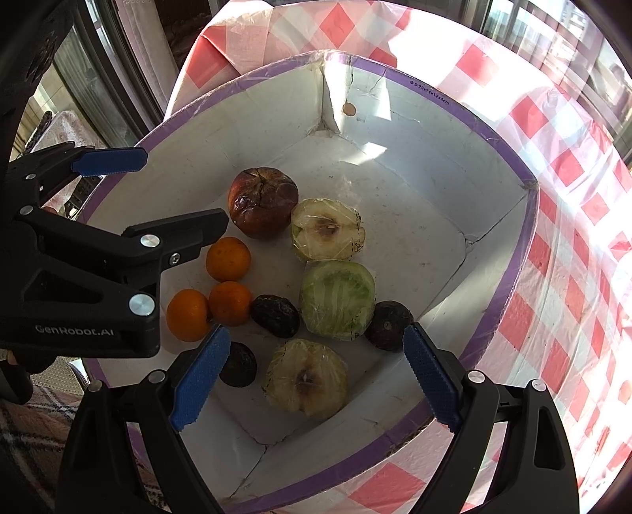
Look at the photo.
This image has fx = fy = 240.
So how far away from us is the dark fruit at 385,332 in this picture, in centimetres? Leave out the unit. 17.7
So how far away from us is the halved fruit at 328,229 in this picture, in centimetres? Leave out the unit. 20.1
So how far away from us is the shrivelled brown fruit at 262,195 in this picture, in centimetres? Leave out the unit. 18.9
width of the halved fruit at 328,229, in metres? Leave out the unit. 0.062
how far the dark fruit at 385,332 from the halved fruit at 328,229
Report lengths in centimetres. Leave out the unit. 9.5
